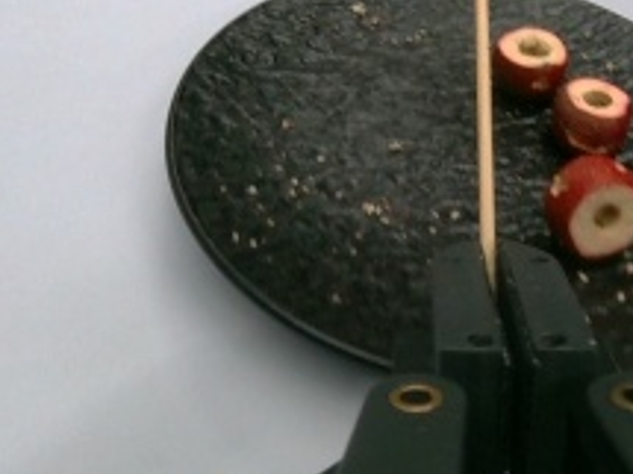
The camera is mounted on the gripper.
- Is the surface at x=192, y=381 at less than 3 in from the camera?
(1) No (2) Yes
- (1)
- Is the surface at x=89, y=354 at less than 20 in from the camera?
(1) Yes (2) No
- (1)
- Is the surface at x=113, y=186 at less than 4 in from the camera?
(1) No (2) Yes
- (1)
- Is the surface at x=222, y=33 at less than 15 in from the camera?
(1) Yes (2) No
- (1)
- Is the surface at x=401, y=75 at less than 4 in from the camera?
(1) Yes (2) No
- (2)
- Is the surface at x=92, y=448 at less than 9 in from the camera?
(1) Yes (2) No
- (1)
